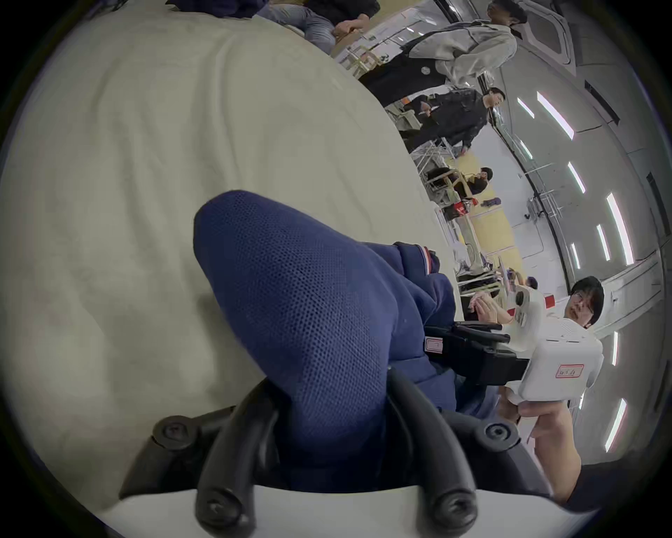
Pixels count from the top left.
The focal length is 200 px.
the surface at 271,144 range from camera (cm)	14.5
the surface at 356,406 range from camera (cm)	6.1
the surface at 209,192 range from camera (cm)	9.8
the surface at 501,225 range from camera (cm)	360.7
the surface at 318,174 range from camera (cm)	18.0
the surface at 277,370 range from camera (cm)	6.1
